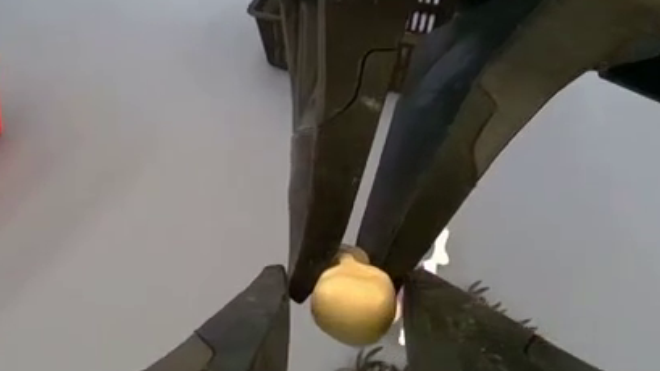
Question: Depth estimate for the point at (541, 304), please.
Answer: 29.4 centimetres

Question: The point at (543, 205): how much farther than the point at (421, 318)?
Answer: 25.5 centimetres

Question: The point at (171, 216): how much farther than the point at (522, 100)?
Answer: 20.5 centimetres

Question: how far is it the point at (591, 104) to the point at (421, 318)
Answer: 38.8 centimetres

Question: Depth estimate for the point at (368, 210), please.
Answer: 12.0 centimetres

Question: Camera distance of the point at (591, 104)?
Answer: 42.1 centimetres

